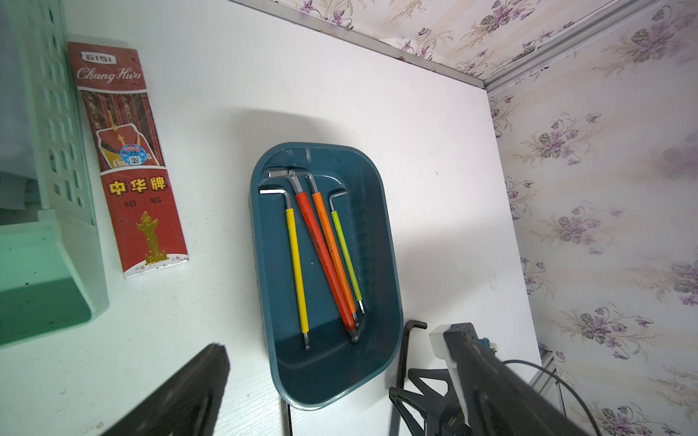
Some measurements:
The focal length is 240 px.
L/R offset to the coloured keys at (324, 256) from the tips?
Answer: Left: 2.5 cm.
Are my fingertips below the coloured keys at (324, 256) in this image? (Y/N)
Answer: Y.
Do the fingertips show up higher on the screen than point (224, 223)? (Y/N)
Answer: N.
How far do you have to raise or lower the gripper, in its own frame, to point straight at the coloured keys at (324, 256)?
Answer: Down: 9.9 cm.
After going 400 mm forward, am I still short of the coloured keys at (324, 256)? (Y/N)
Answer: N.
